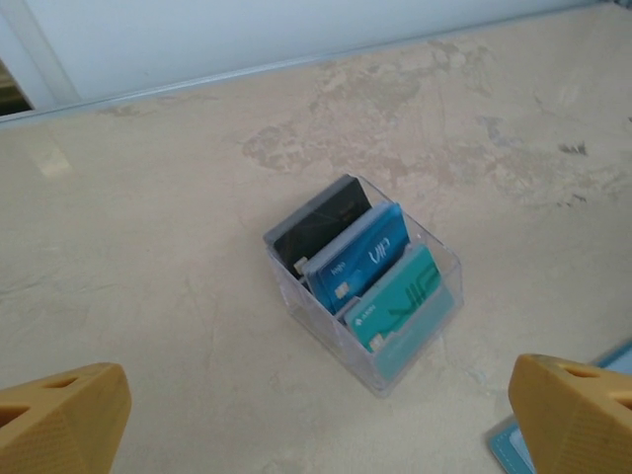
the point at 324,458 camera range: 0.246m
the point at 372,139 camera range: 0.434m
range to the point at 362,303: 0.258m
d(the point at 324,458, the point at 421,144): 0.324m
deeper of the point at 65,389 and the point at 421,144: The point at 421,144
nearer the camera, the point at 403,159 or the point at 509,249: The point at 509,249
